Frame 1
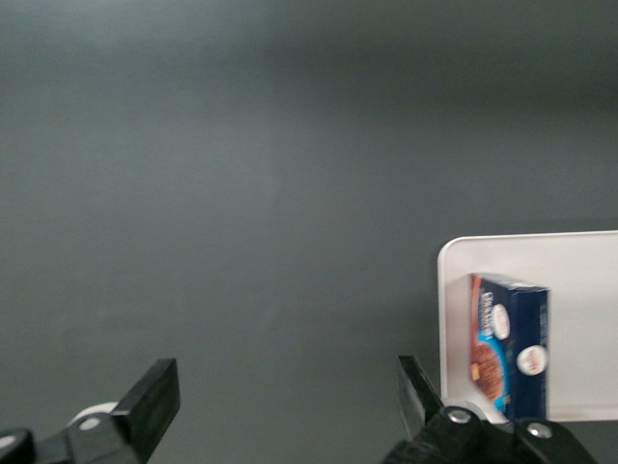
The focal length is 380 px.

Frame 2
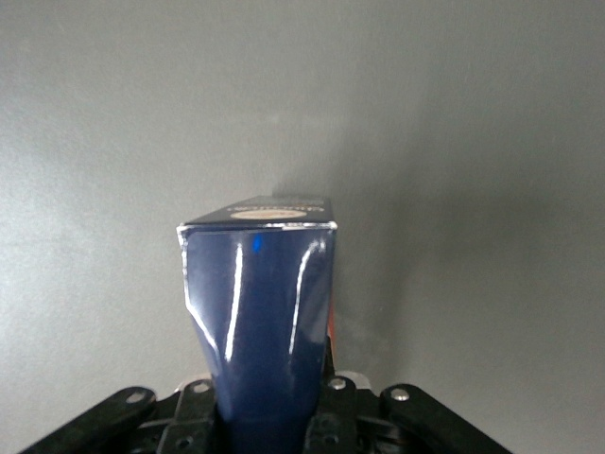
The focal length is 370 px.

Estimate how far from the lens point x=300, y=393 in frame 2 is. Approx. 9.8 cm
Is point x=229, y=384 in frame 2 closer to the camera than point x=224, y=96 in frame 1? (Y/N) Y
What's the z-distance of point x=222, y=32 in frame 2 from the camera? Approx. 22.0 cm
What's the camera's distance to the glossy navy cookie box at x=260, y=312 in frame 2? Approx. 9.1 cm
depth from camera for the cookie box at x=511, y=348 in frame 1 Approx. 41.4 cm
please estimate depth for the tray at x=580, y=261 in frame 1 Approx. 51.7 cm
